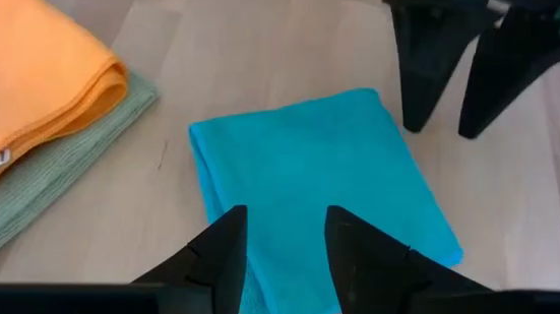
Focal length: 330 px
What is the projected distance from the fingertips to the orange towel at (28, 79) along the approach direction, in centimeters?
about 12.6 cm

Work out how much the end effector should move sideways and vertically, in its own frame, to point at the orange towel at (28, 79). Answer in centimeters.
16.4 cm left, 3.5 cm up

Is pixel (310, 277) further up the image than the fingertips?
no

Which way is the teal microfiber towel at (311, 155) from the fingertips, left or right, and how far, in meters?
0.026 m right

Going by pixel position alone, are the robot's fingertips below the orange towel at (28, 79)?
yes

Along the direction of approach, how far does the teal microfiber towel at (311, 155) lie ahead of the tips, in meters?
about 0.125 m

